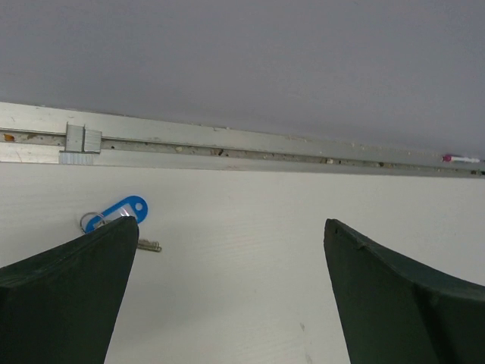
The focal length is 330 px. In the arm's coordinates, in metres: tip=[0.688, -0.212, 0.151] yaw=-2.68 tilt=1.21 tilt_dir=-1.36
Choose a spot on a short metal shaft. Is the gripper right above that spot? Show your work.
Short metal shaft: pixel (148, 246)
Going straight down, the gripper lands at: (145, 241)
Error right in the picture ≈ 0.003 m
Error up in the picture ≈ -0.004 m
Picture right, in the arm's axes = (cos(yaw), sin(yaw)) = (cos(-2.68), sin(-2.68)) = (-0.895, -0.445)
Picture up, in the arm's axes = (-sin(yaw), cos(yaw)) = (0.445, -0.895)
Move = error right · picture right + error up · picture up = 0.003 · (-0.895, -0.445) + (-0.004) · (0.445, -0.895) = (-0.004, 0.002) m
Target = tip + move = (0.688, -0.212) + (-0.004, 0.002) = (0.684, -0.210) m
Length of the move = √((-0.004)² + 0.002²) = 0.004 m
Lined up (within 0.02 m)? 0.004 < 0.02, so yes
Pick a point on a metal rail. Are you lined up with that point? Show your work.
Metal rail: pixel (224, 144)
Going straight down, the gripper lands at: (145, 241)
Error right in the picture ≈ 0.069 m
Error up in the picture ≈ 0.094 m
Picture right, in the arm's axes = (cos(yaw), sin(yaw)) = (cos(-2.68), sin(-2.68)) = (-0.895, -0.445)
Picture up, in the arm's axes = (-sin(yaw), cos(yaw)) = (0.445, -0.895)
Move = error right · picture right + error up · picture up = 0.069 · (-0.895, -0.445) + 0.094 · (0.445, -0.895) = (-0.020, -0.115) m
Target = tip + move = (0.688, -0.212) + (-0.020, -0.115) = (0.668, -0.327) m
Length of the move = √((-0.020)² + (-0.115)²) = 0.117 m
Lined up (within 0.02 m)? 0.117 ≥ 0.02, so no
